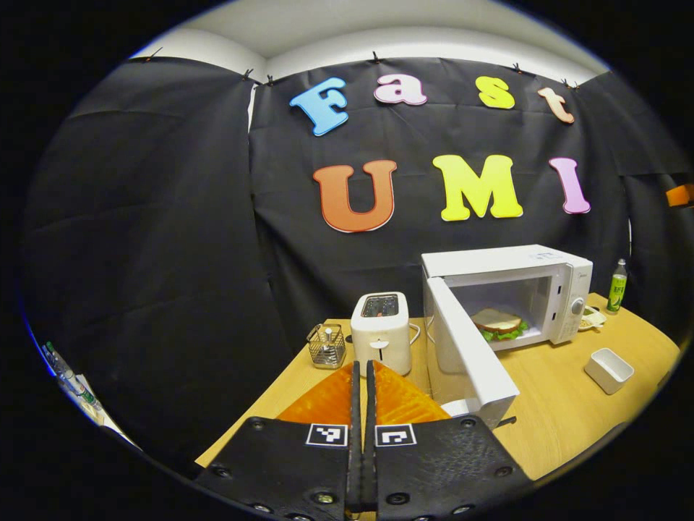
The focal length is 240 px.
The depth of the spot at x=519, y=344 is 410 mm.
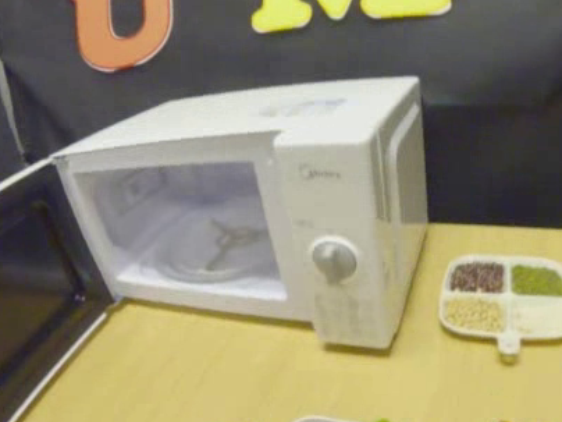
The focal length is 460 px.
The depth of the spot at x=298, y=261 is 396 mm.
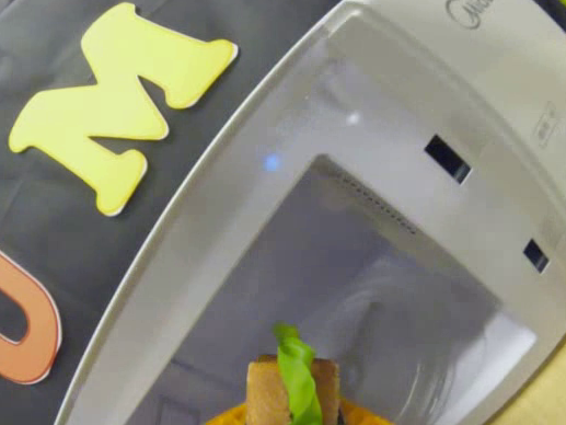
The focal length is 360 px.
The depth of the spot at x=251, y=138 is 107 mm.
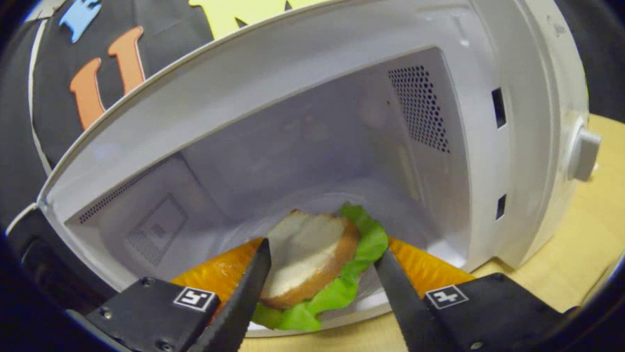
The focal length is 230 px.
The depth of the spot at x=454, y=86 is 76 mm.
